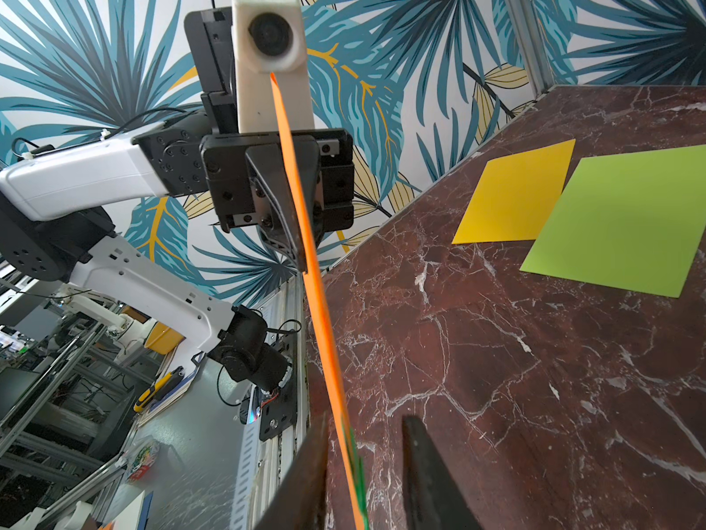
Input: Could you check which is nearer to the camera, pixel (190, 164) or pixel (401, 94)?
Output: For pixel (190, 164) versus pixel (401, 94), closer to the camera is pixel (190, 164).
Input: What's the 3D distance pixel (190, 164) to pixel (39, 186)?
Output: The 3D distance between pixel (190, 164) and pixel (39, 186) comes to 0.173 m.
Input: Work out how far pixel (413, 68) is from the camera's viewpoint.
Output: The photo places pixel (413, 68) at a depth of 0.633 m.
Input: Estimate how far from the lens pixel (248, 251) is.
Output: From the viewpoint of this photo, pixel (248, 251) is 0.774 m away.
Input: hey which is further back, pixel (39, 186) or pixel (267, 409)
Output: Of pixel (39, 186) and pixel (267, 409), the camera is farther from pixel (267, 409).
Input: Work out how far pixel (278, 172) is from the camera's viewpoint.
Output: The camera depth at pixel (278, 172) is 0.171 m.
